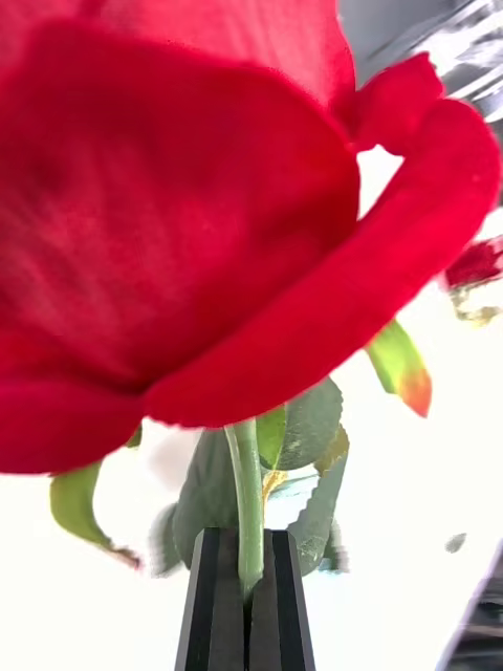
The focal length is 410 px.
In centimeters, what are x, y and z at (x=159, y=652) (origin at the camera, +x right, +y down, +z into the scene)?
(-6.3, 22.4, 28.6)

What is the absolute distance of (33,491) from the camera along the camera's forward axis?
25.0 centimetres

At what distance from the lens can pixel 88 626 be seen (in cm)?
25.7

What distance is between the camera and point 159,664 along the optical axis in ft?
0.934

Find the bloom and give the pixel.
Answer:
[211, 211]

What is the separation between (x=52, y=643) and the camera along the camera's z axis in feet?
0.794

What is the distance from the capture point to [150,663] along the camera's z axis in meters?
0.280

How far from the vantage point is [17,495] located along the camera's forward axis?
0.243 m

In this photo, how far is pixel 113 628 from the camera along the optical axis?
26.7 cm

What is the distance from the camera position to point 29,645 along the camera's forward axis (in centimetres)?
23.4

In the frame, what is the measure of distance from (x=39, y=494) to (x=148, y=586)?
0.345 ft

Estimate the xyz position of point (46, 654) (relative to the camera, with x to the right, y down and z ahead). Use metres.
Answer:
(-0.119, 0.188, 0.239)
